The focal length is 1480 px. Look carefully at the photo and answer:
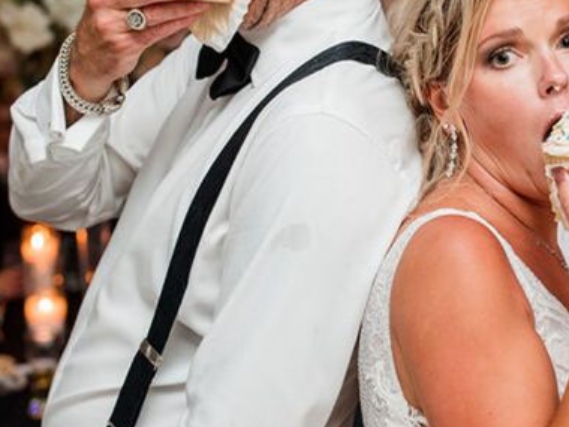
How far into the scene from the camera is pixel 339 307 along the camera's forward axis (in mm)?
1717

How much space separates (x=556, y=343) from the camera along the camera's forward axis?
170 cm

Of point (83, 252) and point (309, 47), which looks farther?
point (83, 252)

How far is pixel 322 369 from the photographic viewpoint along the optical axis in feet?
5.66

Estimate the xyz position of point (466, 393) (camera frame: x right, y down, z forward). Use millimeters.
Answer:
(187, 186, 1518)

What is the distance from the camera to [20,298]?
16.3ft

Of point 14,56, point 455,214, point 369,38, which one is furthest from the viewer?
point 14,56

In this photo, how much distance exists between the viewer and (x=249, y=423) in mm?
1695

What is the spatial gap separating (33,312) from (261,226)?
7.03 ft

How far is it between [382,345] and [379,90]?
331 millimetres

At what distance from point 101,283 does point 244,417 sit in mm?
392

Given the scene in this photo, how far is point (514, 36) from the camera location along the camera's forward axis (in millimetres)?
1673

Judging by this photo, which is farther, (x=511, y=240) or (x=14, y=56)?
(x=14, y=56)

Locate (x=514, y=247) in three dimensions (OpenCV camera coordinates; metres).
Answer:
(0.27, 0.04, 1.71)

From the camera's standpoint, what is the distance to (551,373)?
4.98 feet

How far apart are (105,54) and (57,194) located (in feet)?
1.21

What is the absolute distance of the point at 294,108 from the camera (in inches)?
69.4

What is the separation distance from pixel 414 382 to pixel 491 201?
24 centimetres

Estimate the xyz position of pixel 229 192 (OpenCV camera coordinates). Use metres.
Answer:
(-0.07, -0.03, 1.81)

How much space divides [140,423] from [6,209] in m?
4.05

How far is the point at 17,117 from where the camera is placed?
2100mm

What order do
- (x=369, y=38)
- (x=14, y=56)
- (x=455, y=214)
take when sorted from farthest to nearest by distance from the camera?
(x=14, y=56)
(x=369, y=38)
(x=455, y=214)

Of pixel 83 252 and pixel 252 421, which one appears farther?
pixel 83 252
